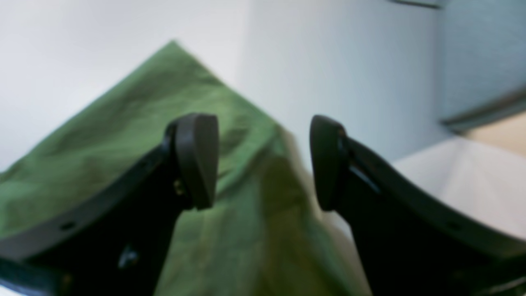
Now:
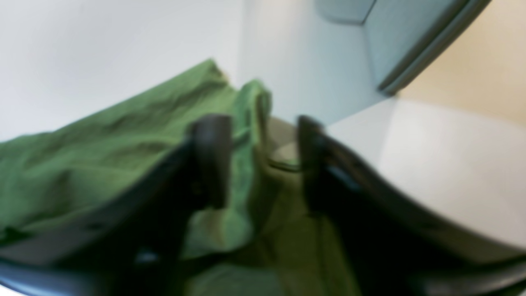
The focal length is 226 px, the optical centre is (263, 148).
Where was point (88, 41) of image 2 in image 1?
[38, 41]
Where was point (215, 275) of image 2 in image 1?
out of view
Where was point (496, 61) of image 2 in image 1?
out of view
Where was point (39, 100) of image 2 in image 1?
out of view
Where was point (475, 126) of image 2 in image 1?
out of view
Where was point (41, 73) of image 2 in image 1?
out of view
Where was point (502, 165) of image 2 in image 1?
out of view
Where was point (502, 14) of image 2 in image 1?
out of view
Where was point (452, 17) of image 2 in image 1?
out of view
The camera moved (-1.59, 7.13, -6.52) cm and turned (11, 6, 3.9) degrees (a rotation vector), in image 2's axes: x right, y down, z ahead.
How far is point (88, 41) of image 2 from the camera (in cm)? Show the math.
In image 1: (38, 41)
Lens distortion: small
Corrected for the turn = (38, 41) rotated by (-11, -6, -3.9) degrees = (-3, 98)
Disparity in x = -3 - 88 = -91 px
Pixels from centre = -3 - 263 = -266 px
Depth = (focal length * move right - pixels from centre * move ahead) / disparity = (226 * (-1.59) - (-266) * (-6.52)) / (-91) = (-359.34 - 1734.32) / (-91) = -2093.66 / (-91) = 23.0 cm
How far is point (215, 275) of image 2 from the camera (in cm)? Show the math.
In image 1: out of view, so can't triangulate
Depth: about 14.7 cm
